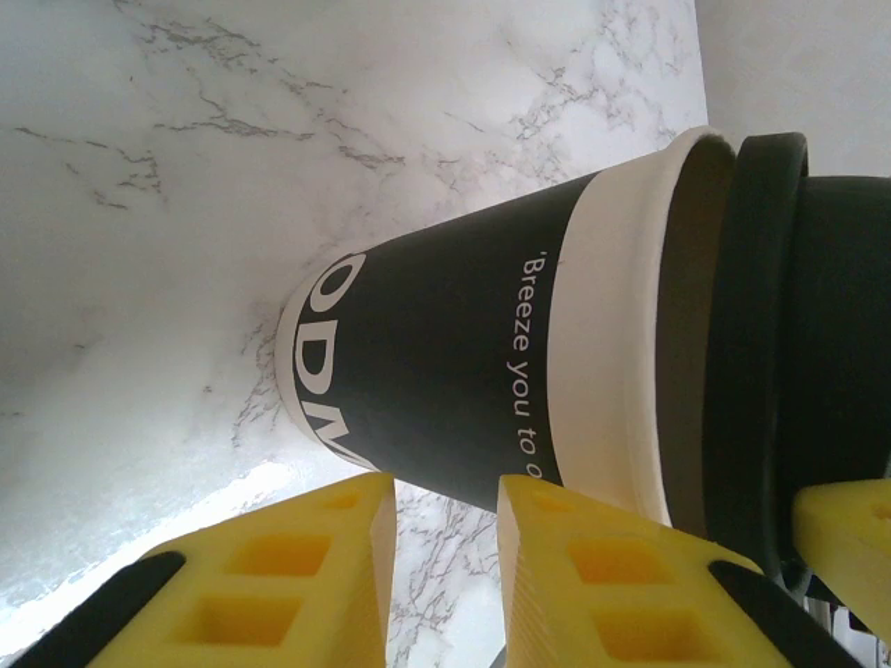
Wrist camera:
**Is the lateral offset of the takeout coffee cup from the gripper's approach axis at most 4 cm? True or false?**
true

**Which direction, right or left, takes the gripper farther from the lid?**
left

